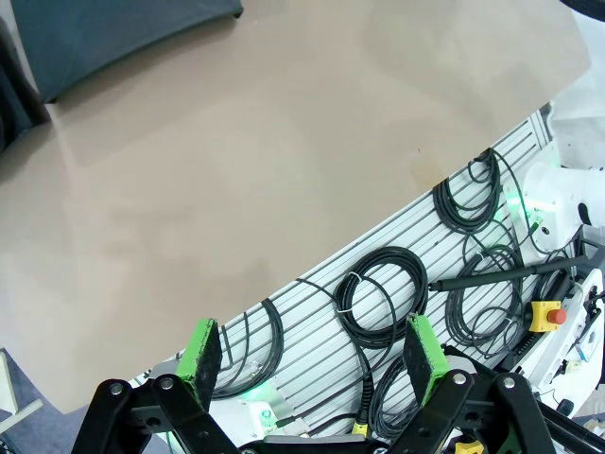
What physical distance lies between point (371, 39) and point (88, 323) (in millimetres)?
482

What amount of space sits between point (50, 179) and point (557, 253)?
1.020 meters

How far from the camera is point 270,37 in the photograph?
0.343 meters

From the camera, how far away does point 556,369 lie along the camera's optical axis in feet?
2.100

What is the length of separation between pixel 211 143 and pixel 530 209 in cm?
64.7

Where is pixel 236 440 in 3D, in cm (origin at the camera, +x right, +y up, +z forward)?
(-9.8, -32.0, 44.4)

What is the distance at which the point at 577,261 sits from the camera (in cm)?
69.9

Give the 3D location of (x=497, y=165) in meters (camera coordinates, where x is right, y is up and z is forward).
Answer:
(0.400, 0.129, 0.609)

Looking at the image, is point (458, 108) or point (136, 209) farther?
point (458, 108)

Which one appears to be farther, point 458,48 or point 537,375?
point 537,375

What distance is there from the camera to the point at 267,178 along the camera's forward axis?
36.6 cm

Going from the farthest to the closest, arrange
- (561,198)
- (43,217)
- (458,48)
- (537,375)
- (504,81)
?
(537,375)
(561,198)
(504,81)
(458,48)
(43,217)

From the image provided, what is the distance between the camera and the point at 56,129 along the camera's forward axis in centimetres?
29.6

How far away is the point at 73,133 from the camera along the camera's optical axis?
11.93 inches

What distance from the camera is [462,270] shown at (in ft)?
2.056

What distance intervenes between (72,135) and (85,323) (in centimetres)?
21.4

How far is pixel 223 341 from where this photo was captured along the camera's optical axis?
1.699 ft

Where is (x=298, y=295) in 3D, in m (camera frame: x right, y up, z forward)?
(-0.005, -0.107, 0.548)

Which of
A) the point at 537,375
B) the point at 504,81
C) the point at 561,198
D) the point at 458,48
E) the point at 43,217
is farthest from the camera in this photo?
the point at 537,375

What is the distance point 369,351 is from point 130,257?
0.440m

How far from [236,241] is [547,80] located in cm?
59.8

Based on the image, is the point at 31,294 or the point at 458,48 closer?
the point at 31,294

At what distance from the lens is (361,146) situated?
1.275 feet
